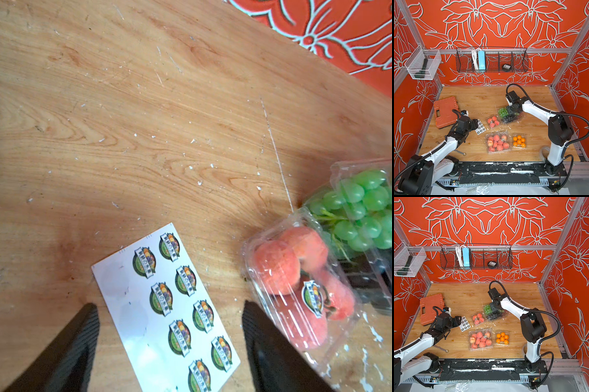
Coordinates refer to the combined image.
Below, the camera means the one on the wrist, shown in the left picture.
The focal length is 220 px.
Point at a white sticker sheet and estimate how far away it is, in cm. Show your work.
Location: (139, 326)
Edge pixels: (122, 342), (210, 299)
Apparent size = √((210 − 122)² + (342 − 299)²) = 98 px
True size ≈ 7.6 cm
Depth = focal length × true size ÷ apparent size = 220 × 7.6 ÷ 98 = 17.1 cm
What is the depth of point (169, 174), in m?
0.214
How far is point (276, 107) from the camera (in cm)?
32.9
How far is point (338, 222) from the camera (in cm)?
23.2
